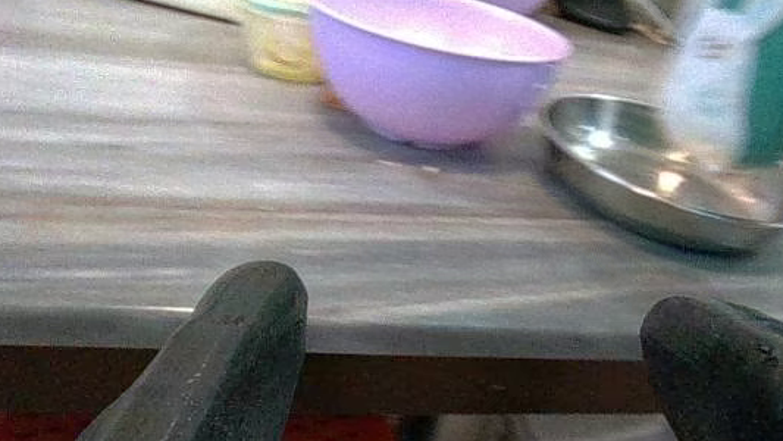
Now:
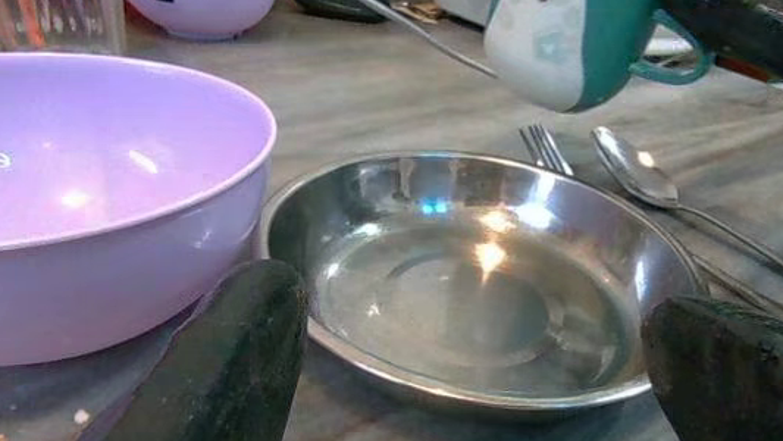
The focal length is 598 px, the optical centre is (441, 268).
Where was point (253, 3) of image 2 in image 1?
out of view
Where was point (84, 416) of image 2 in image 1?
[429, 171]
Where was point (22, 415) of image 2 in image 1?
[400, 162]
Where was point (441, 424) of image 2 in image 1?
[626, 232]
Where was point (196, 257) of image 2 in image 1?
[518, 92]
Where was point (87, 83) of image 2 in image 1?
[454, 8]
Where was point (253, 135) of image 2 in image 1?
[546, 53]
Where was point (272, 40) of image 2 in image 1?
hidden
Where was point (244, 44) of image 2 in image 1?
hidden
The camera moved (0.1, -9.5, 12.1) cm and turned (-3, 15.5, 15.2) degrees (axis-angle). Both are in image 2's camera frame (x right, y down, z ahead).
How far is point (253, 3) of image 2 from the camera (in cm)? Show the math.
Match in image 1: out of view, so can't triangulate
Estimated depth ≈ 48.9 cm
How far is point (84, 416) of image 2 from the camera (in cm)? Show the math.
Match in image 1: (429, 171)
Lens distortion: small
With the camera's turn undone = (429, 171) rotated by (3, -15.5, -15.2) degrees = (232, 162)
Shift in y = 162 − 416 = -254 px
Pixels from centre = 162 − 268 = -106 px
Depth = (focal length × move down − pixels from centre × move ahead) / shift = (598 × (-9.5) − (-106) × 12.1) / (-254) = (-5681 − (-1282.6)) / (-254) = -4398.4 / (-254) = 17.3 cm
